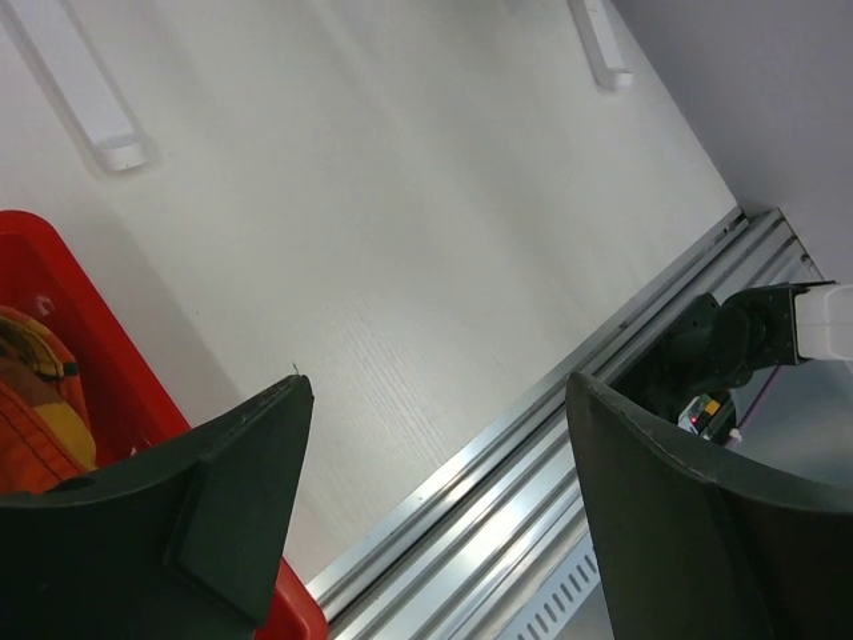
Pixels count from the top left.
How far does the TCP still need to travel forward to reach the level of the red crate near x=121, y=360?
3.0 in
